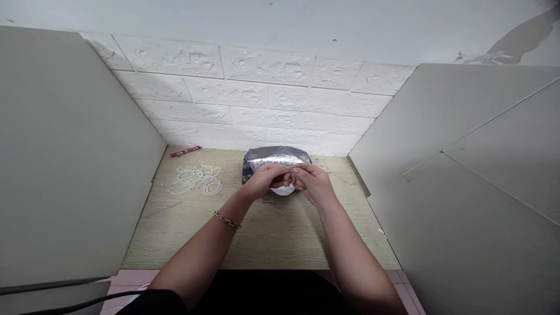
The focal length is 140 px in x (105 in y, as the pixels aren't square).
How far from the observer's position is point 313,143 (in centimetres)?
49.1

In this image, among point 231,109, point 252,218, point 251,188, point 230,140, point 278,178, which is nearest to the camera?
point 251,188

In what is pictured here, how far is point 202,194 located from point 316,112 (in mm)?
416

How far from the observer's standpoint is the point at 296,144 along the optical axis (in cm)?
49.4

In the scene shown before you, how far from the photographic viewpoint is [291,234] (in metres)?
0.290

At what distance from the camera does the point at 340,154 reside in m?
0.537

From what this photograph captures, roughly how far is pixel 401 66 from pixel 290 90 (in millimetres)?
239

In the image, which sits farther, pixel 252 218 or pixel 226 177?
pixel 226 177

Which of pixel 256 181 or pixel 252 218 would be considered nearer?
pixel 256 181

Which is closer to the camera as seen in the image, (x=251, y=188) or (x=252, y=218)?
(x=251, y=188)

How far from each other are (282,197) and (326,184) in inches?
6.34

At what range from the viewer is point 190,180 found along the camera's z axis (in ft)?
1.254

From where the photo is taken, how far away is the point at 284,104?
37.1 centimetres

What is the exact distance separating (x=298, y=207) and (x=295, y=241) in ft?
0.292

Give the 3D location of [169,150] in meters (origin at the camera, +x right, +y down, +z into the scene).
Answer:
(-0.370, -0.035, 0.478)

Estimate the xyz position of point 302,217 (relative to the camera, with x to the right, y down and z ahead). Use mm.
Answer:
(56, 183, 324)

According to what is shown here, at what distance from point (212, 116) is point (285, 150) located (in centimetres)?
26.0

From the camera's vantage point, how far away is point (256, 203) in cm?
34.3

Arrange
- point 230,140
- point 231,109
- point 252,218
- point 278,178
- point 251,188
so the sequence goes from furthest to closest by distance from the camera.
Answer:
1. point 230,140
2. point 231,109
3. point 252,218
4. point 278,178
5. point 251,188

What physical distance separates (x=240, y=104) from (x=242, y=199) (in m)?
0.315

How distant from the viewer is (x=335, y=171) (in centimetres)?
46.6

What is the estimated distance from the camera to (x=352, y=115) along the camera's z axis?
398 millimetres

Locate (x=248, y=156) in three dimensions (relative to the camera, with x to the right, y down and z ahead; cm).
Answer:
(-10.0, -0.8, 47.3)
